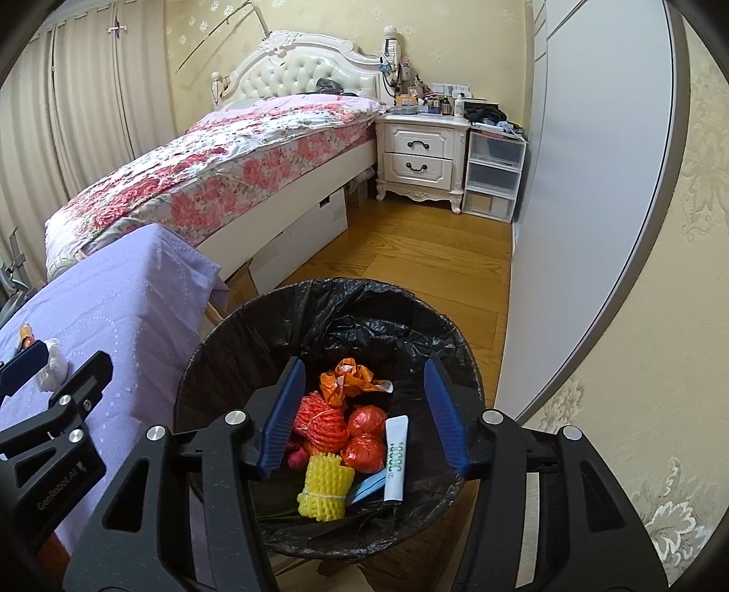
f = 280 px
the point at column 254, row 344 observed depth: 29.2 centimeters.
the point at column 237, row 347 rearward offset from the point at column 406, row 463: 5.4 centimeters.
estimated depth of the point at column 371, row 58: 141.4 centimeters.
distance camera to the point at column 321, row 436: 26.1 centimeters.
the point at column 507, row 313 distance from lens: 99.4 centimeters.
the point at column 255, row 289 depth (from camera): 106.4 centimeters.
